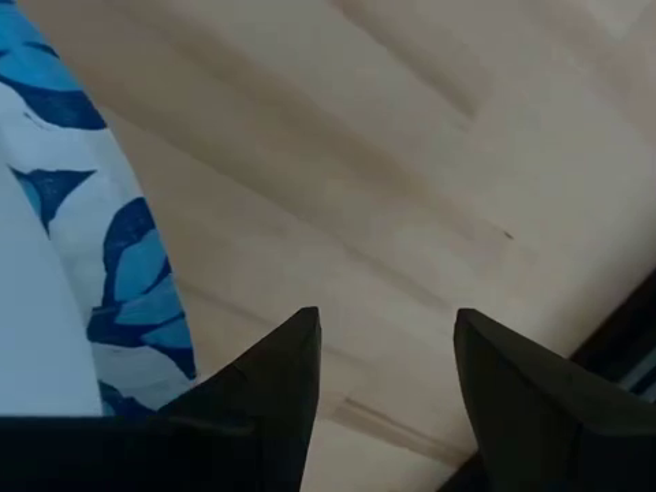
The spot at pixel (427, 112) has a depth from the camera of 0.120 metres.
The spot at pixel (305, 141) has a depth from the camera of 0.121 metres.
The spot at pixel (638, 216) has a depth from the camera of 0.141 metres.
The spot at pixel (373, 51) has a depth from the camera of 0.113 metres.
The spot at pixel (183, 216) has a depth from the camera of 0.127 metres.
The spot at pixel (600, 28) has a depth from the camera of 0.115 metres.
